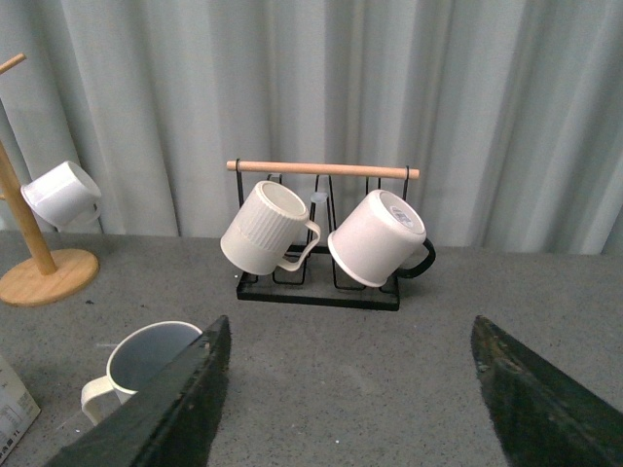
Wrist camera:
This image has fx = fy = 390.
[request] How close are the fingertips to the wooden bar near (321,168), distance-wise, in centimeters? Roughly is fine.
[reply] around 42 centimeters
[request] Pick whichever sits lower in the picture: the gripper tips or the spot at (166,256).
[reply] the gripper tips
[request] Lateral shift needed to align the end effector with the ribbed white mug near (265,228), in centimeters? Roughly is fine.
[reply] left by 6 centimeters
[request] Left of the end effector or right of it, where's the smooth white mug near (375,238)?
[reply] right
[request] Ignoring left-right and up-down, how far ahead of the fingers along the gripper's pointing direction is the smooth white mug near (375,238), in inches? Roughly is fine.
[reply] around 12 inches
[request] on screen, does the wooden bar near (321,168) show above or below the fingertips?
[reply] above
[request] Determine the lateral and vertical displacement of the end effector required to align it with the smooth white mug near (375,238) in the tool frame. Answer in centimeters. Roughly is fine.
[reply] right by 6 centimeters, down by 15 centimeters
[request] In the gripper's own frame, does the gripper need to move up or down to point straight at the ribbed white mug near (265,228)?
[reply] down
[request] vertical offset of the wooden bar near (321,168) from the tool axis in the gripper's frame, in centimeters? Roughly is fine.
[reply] down by 11 centimeters
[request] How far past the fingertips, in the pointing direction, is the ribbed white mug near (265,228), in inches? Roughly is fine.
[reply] around 13 inches
